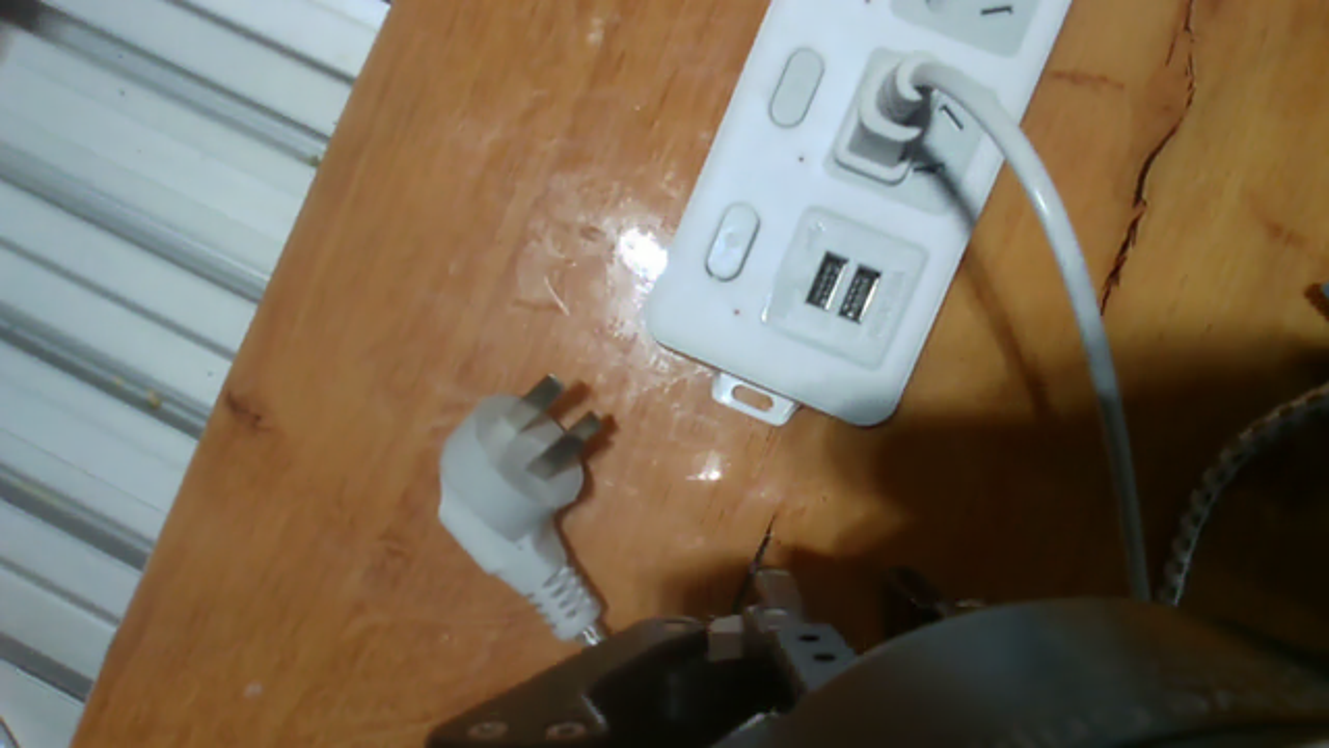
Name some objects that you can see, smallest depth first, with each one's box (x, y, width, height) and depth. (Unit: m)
1. white plug with cable: [860, 54, 290, 546], 0.193 m
2. white power strip: [646, 0, 423, 426], 0.239 m
3. white plug with cable: [438, 376, 166, 270], 0.243 m

